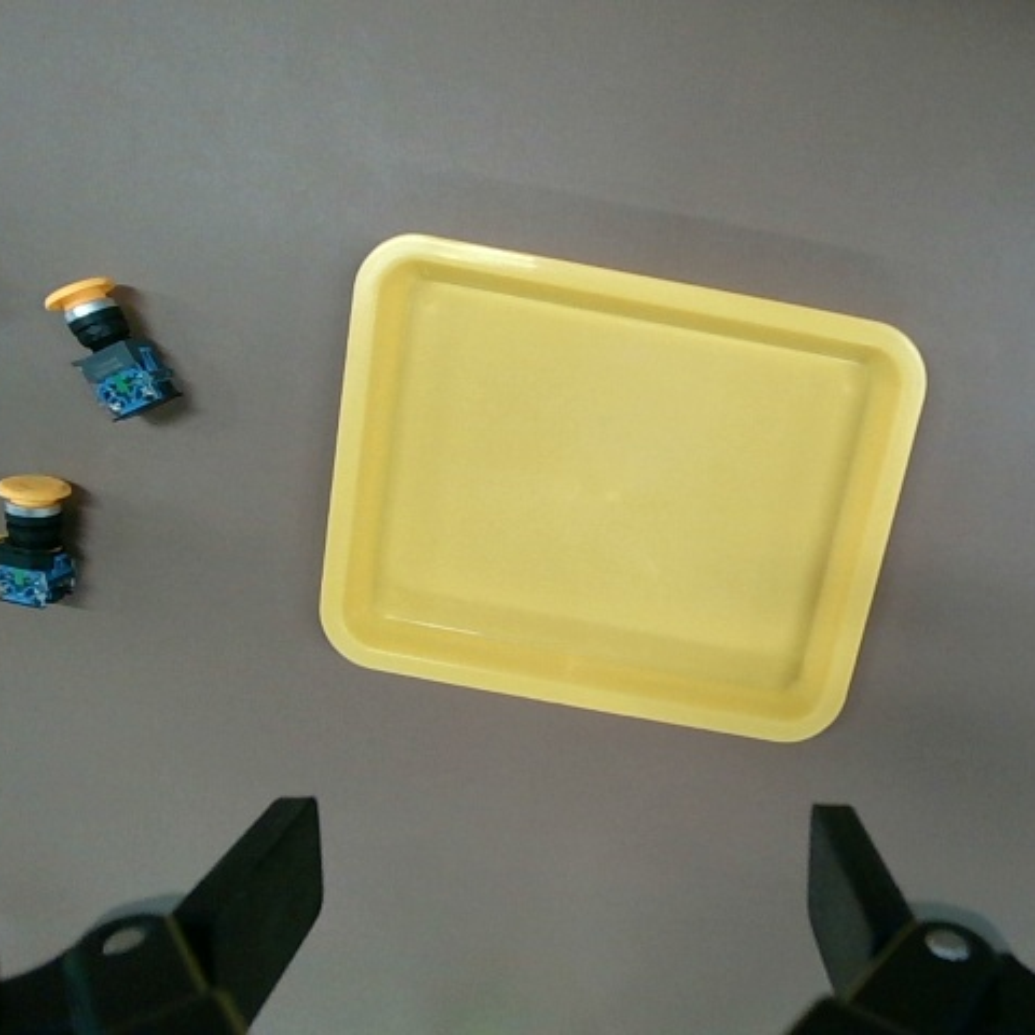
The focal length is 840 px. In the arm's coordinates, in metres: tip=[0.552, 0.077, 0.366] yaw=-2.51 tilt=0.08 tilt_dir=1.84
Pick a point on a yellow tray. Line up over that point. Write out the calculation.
Yellow tray: pixel (615, 486)
Where the gripper would land: (622, 504)
Error right in the image ≈ -0.004 m
Error up in the image ≈ 0.012 m
Image right, in the arm's axes = (cos(yaw), sin(yaw)) = (cos(-2.51), sin(-2.51)) = (-0.807, -0.590)
Image up, in the arm's axes = (-sin(yaw), cos(yaw)) = (0.590, -0.807)
Move = error right · image right + error up · image up = -0.004 · (-0.807, -0.590) + 0.012 · (0.590, -0.807) = (0.010, -0.007) m
Goal = tip + move = (0.552, 0.077) + (0.010, -0.007) = (0.562, 0.070) m
Length of the move = √(0.010² + (-0.007)²) = 0.012 m
Lined up already (within 0.02 m)? 0.012 < 0.02, so yes
